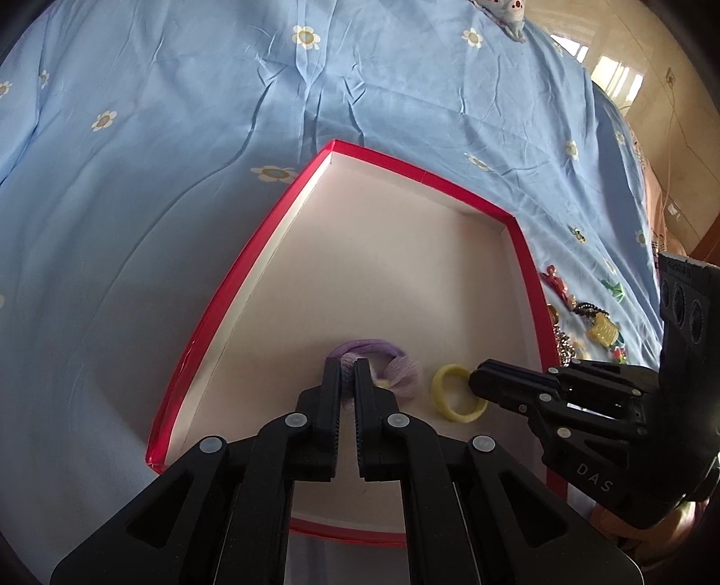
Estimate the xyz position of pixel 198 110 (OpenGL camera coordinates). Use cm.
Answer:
(-20.2, 25.2, -27.4)

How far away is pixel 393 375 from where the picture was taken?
13.6 cm

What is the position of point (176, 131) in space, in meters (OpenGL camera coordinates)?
(-0.213, 0.205, -0.254)

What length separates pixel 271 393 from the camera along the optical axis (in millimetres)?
125

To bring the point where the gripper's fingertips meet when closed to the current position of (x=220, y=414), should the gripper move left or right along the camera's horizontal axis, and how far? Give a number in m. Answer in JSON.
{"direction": "left", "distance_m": 0.059}

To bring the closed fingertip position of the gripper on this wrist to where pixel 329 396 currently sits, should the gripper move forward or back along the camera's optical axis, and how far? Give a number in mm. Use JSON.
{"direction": "back", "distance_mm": 38}

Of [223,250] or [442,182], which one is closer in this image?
[223,250]

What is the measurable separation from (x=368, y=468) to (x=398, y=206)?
223 mm

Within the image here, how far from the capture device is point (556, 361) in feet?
0.49

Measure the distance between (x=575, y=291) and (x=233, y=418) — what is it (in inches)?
14.39

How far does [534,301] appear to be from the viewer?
0.19 m

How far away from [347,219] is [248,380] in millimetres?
142

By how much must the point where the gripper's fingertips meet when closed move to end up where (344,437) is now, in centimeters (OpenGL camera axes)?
(-0.1, -3.3, 0.9)

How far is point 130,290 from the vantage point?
0.12m

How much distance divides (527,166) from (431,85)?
231 millimetres

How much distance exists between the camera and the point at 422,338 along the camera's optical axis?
0.17 metres

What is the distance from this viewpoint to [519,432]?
140mm

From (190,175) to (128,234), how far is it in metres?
0.09

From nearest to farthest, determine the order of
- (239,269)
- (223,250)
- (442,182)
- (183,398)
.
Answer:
1. (183,398)
2. (239,269)
3. (223,250)
4. (442,182)

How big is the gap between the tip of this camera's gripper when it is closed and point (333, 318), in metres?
0.04

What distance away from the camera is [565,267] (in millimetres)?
268

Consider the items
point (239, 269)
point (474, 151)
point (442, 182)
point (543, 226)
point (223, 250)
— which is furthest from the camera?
point (474, 151)

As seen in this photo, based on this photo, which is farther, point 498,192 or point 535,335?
point 498,192

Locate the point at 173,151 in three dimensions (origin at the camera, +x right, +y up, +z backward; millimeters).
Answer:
(-191, 158, -230)

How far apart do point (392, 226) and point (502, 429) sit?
0.574 ft

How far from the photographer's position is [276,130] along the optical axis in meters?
0.30
